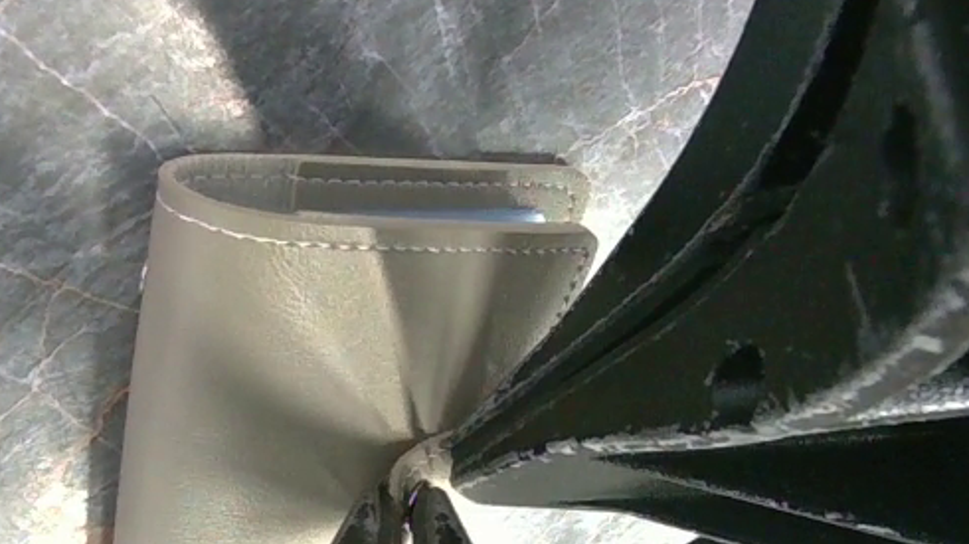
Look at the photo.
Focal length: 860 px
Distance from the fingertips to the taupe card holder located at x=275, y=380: 37 mm.
